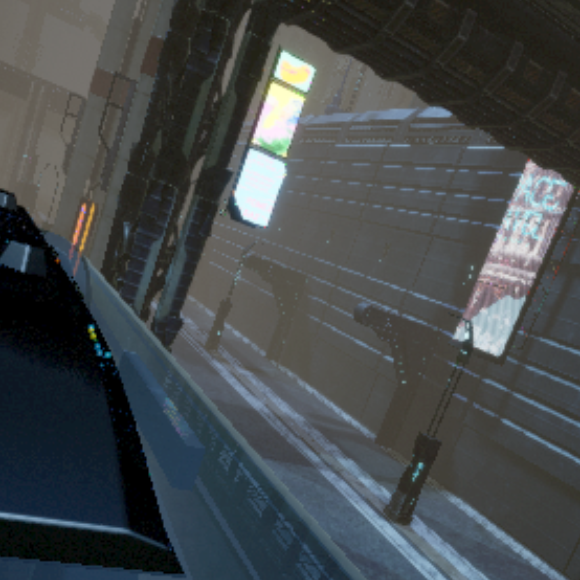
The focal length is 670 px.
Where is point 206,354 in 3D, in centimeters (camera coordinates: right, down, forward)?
(-391, 322, 3122)

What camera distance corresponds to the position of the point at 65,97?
206 feet

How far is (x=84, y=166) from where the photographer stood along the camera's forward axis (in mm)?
31702

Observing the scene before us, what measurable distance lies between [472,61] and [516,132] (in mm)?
3016

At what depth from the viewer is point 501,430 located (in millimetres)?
21260

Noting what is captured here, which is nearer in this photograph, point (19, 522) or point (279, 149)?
point (19, 522)

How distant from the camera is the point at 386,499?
1894cm

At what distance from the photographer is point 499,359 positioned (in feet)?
71.5

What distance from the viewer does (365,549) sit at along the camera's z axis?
14.6 m

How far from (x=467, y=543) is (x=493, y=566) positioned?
1190 millimetres

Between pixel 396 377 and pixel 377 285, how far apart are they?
19.5ft

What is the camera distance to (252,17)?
1320cm

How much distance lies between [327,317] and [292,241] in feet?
26.3

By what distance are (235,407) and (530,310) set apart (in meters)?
10.5

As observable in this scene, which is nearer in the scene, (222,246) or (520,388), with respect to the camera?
(520,388)

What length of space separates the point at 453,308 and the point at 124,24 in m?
18.9

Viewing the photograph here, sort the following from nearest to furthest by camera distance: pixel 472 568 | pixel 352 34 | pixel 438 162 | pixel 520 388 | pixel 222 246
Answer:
pixel 352 34
pixel 472 568
pixel 520 388
pixel 438 162
pixel 222 246

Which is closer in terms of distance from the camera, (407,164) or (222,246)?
(407,164)

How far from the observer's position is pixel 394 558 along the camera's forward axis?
14720mm

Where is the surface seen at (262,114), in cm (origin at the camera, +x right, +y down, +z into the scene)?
(-52, -319, 1358)

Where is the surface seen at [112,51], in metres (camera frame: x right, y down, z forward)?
(-7.73, -9.96, 31.42)

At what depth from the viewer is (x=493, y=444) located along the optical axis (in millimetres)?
21613

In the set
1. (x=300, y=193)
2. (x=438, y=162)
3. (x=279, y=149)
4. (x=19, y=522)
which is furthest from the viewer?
(x=300, y=193)
